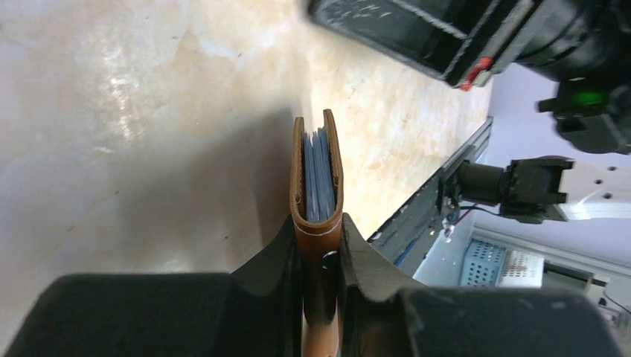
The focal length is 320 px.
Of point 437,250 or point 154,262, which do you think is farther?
point 437,250

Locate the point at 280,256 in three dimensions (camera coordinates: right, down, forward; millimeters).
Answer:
(-12, 22, 92)

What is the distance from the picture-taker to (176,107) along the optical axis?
0.11 meters

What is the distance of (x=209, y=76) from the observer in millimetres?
118

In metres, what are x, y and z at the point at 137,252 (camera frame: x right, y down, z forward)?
(-0.063, 0.025, 0.110)

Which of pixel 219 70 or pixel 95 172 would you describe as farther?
pixel 219 70

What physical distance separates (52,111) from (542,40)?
0.747 ft

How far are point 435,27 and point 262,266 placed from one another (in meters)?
0.15

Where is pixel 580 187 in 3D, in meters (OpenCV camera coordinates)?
(0.321, 0.010, 0.392)

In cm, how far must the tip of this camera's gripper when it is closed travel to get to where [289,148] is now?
4.2

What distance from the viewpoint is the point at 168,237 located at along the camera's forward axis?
11.9 cm

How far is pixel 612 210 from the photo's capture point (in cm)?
37.3

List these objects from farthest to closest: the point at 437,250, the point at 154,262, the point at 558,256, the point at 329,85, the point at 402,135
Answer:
the point at 558,256 → the point at 437,250 → the point at 402,135 → the point at 329,85 → the point at 154,262

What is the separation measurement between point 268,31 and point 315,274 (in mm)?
102

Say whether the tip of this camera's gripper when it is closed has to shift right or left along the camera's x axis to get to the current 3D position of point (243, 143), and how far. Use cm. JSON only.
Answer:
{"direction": "left", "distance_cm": 3.3}

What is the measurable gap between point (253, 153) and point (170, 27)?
0.195ft

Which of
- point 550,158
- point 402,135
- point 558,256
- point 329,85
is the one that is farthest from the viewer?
point 558,256

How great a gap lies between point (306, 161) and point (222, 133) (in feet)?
0.12

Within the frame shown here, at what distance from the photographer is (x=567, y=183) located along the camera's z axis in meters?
0.40

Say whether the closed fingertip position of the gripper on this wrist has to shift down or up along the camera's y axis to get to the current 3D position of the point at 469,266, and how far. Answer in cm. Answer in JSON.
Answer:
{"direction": "down", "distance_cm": 19.6}

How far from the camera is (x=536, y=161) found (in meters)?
0.44

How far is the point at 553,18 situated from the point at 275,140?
0.16m

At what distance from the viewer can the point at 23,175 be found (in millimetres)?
80

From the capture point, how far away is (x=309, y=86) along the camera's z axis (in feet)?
0.55

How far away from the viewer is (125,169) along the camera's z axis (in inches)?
3.96

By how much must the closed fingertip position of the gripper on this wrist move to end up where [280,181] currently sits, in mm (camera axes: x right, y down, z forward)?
(-21, -18, 15)

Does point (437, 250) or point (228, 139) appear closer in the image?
point (228, 139)
